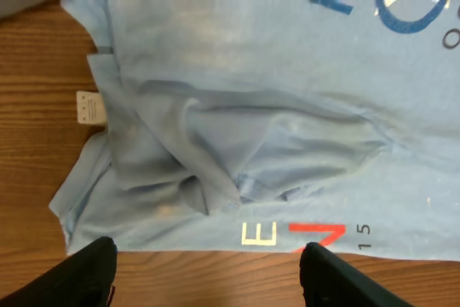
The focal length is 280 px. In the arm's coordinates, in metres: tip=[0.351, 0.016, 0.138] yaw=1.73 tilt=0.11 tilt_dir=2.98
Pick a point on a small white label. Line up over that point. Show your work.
Small white label: at (91, 114)
Going straight down, the gripper lands at: (204, 137)
Gap right in the picture: about -0.092 m
Gap up in the picture: about 0.016 m
Picture right, in the arm's axes = (cos(yaw), sin(yaw)) = (cos(1.73), sin(1.73)) = (-0.159, 0.987)
Picture up, in the arm's axes = (-sin(yaw), cos(yaw)) = (-0.987, -0.159)
Move = gap right * picture right + gap up * picture up = -0.092 * (-0.159, 0.987) + 0.016 * (-0.987, -0.159) = (-0.001, -0.093) m
Target = tip + move = (0.351, 0.016) + (-0.001, -0.093) = (0.350, -0.077) m
Distance to move = sqrt((-0.001)^2 + (-0.093)^2) = 0.093 m
Lined up already (within 0.02 m)? 0.093 >= 0.02, so no
